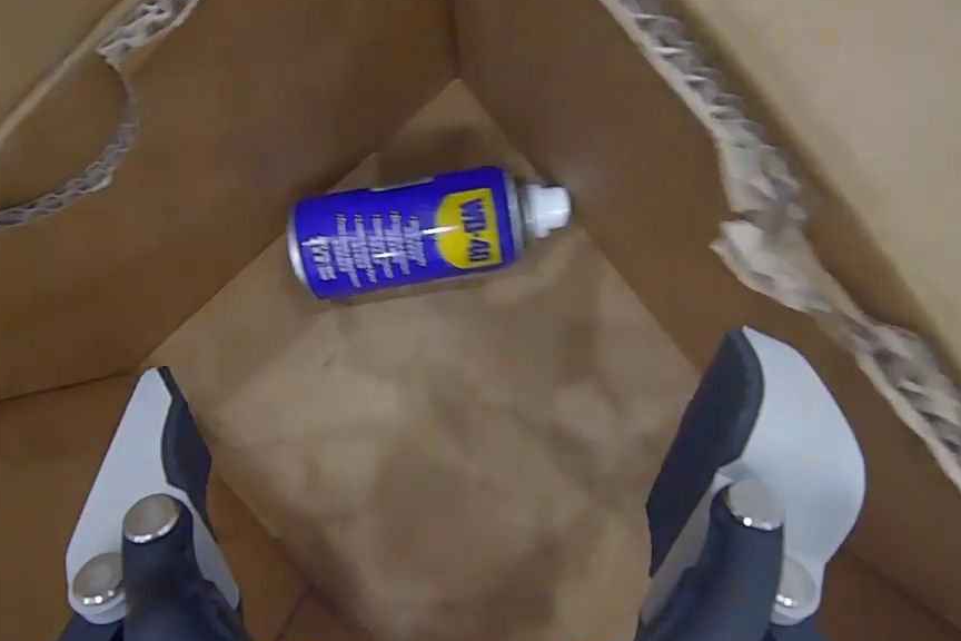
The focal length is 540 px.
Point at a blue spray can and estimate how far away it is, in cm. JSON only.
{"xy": [454, 225], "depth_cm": 21.4}
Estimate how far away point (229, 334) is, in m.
0.271
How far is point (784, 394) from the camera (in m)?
0.086
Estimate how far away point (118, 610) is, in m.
0.078
